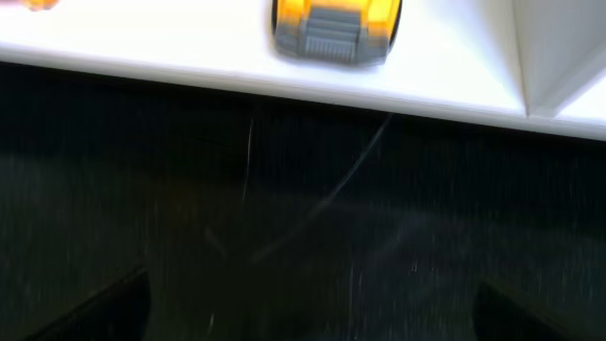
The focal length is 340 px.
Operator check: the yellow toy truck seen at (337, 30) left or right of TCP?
Right for the yellow toy truck seen at (337, 30).
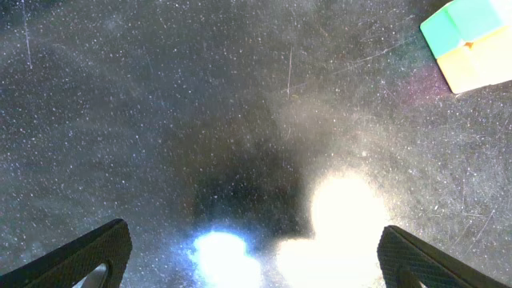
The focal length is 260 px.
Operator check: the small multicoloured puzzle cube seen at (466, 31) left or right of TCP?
Right for the small multicoloured puzzle cube seen at (466, 31).
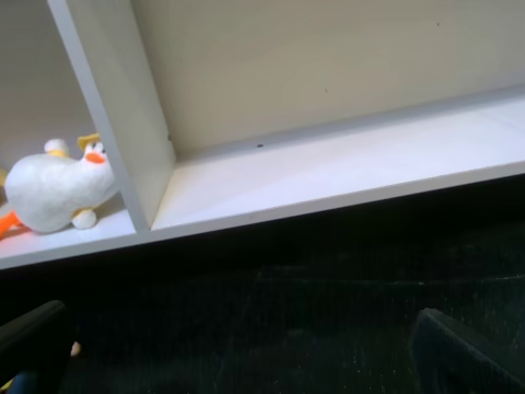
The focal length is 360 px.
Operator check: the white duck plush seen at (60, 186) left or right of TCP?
Left for the white duck plush seen at (60, 186).
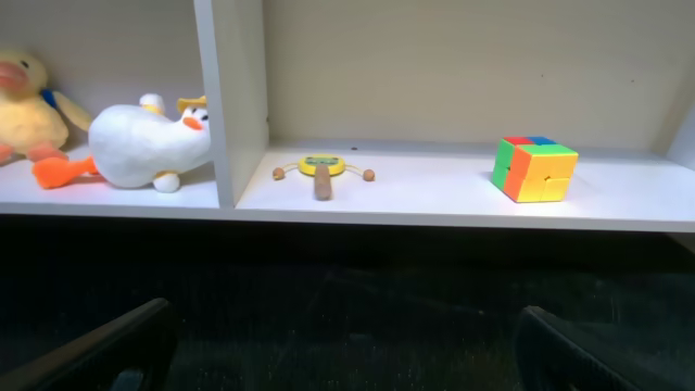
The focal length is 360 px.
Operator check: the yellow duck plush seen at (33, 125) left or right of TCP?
Left for the yellow duck plush seen at (33, 125).
